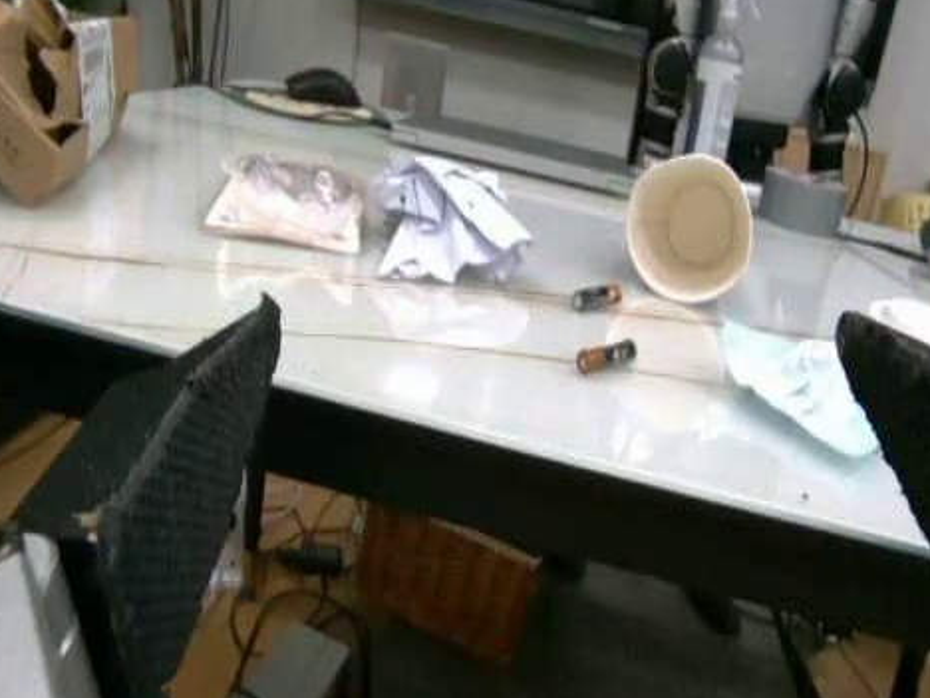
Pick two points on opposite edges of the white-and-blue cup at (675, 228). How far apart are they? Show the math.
Physical size ~ 9.0 cm
Edge pixels: (626, 228), (752, 228)
Size in pixels = 752 - 626 = 126 px
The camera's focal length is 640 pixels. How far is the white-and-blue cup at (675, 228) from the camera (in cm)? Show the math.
Depth = focal length * physical size / size in pixels = 640 * 9.0 / 126 = 45.7 cm
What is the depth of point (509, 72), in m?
2.538
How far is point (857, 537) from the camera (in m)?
0.276
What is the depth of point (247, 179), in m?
0.461
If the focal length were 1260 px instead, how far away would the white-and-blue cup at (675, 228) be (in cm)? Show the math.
Depth = focal length * physical size / size in pixels = 1260 * 9.0 / 126 = 90.0 cm
